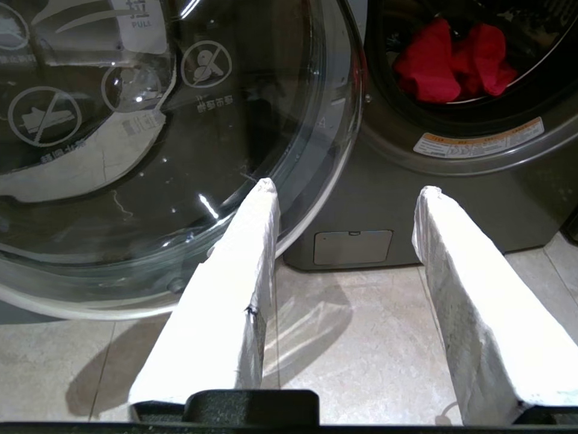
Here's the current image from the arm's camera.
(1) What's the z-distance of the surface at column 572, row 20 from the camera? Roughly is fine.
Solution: 651 mm
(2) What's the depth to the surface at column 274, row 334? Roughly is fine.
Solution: 792 mm
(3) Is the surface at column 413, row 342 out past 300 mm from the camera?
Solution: yes
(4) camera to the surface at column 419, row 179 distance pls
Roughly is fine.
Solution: 690 mm
